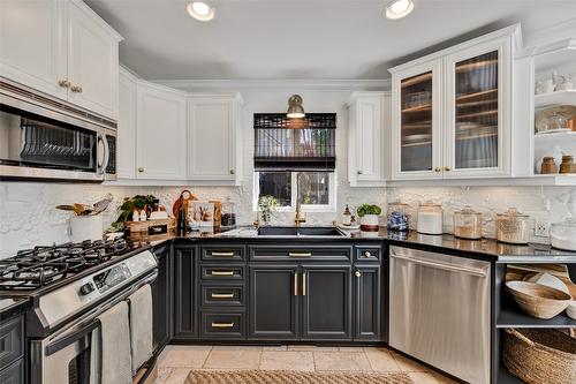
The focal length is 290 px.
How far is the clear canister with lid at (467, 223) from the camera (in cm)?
241.0
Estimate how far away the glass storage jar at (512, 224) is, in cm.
217.4
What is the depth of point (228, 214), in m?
3.16
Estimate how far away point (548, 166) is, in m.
2.08
